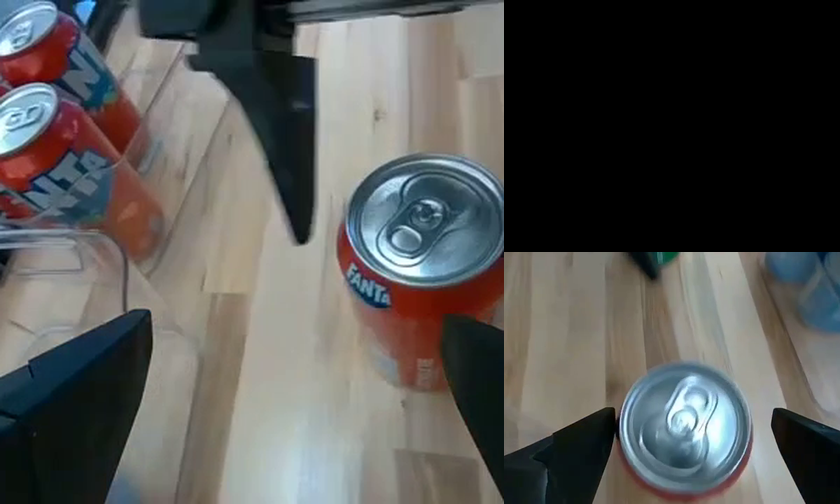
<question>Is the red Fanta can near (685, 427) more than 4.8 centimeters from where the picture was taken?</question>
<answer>yes</answer>
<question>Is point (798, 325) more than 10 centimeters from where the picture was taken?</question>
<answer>yes</answer>
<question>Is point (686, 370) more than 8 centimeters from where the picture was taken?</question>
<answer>yes</answer>
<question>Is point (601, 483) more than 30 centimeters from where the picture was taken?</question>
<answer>no</answer>
